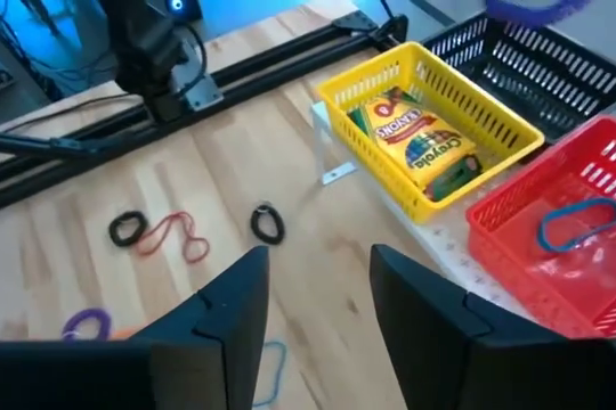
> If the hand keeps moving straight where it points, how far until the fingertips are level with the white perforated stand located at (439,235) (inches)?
7.0 inches
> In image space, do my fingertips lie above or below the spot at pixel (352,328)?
above
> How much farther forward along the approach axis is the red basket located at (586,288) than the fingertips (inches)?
5.1 inches
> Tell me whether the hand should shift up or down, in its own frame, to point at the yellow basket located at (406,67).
up
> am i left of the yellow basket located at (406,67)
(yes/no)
yes
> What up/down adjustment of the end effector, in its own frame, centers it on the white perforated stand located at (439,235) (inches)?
down by 2.9 inches
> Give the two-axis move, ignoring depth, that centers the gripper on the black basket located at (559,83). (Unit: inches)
right by 9.5 inches, up by 1.6 inches
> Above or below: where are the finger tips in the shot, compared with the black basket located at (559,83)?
below
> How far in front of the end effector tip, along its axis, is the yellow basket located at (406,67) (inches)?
11.2 inches
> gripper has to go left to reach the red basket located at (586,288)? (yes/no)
no
